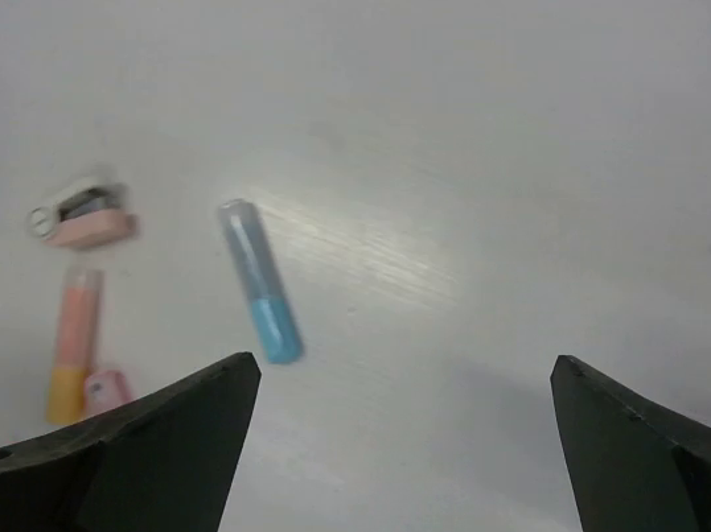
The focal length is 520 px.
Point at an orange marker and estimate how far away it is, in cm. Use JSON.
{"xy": [81, 302], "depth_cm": 37.8}
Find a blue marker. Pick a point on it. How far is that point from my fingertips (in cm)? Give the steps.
Where the fingertips would meet: at (402, 366), depth ≈ 14.9 cm
Blue marker: at (239, 214), depth ≈ 36.0 cm
Forward = object depth - fingertip depth = 36.0 - 14.9 = 21.1 cm
Right of the fingertips ≈ -12.1 cm
Down from the fingertips ≈ -7.9 cm
Total distance = √(forward² + right² + down²) = √(21.1² + (-12.1)² + (-7.9)²) = 25.6 cm
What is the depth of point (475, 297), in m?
0.341
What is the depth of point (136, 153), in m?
0.384
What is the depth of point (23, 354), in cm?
39.8
